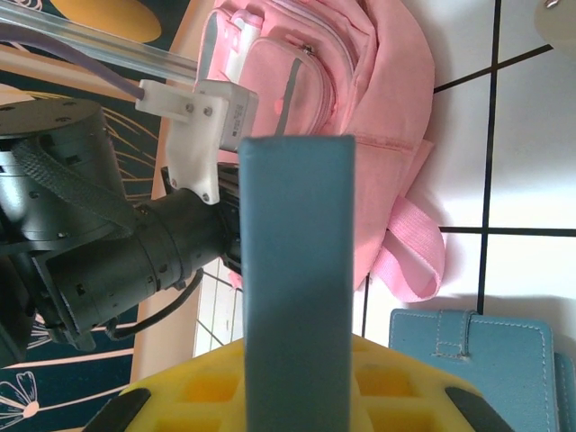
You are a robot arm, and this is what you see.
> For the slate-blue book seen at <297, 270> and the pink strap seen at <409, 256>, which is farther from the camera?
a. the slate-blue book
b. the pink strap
b
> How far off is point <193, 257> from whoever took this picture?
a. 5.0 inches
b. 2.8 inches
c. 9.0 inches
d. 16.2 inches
c
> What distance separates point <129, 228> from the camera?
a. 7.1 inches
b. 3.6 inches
a
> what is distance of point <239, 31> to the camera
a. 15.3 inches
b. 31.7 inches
a
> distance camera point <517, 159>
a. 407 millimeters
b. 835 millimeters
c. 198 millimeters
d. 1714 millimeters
c
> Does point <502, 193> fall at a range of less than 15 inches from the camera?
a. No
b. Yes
b
